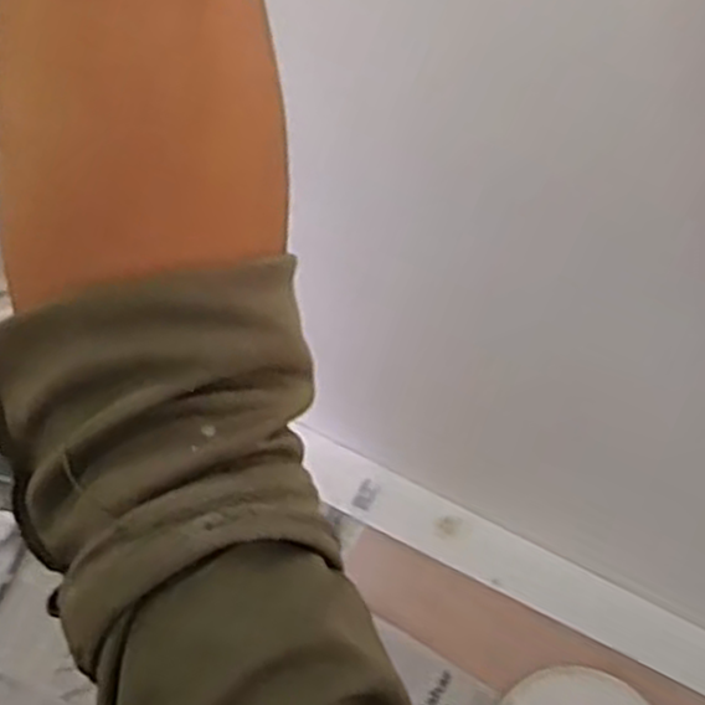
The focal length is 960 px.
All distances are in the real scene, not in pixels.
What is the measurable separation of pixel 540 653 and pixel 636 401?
0.358 m

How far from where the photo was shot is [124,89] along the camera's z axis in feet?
0.775

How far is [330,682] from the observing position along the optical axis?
0.784 ft

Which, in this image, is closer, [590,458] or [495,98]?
[495,98]

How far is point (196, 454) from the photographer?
10.17 inches

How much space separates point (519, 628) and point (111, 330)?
0.854m

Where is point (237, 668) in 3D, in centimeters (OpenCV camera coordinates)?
(-2.9, 7.9, 23.4)

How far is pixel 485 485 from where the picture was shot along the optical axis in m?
0.969

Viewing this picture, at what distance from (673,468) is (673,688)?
0.350 m

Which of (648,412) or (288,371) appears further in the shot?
(648,412)

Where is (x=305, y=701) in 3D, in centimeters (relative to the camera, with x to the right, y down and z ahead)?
(-1.2, 8.7, 23.3)

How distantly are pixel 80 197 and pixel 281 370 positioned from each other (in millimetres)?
72

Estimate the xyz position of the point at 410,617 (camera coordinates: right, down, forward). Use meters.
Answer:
(0.063, 0.289, 1.031)

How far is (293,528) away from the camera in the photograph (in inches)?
10.19

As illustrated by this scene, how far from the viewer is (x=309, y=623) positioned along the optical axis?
0.809ft

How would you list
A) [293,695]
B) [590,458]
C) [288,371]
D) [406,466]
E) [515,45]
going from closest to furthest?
[293,695] < [288,371] < [515,45] < [590,458] < [406,466]

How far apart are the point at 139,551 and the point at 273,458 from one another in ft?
0.154

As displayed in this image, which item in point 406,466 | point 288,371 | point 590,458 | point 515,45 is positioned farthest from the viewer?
point 406,466

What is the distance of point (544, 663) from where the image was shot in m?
1.029

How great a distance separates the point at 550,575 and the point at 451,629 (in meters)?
0.136

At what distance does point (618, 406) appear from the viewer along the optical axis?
32.97 inches

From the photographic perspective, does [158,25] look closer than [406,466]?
Yes

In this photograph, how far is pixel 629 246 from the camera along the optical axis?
2.617 ft
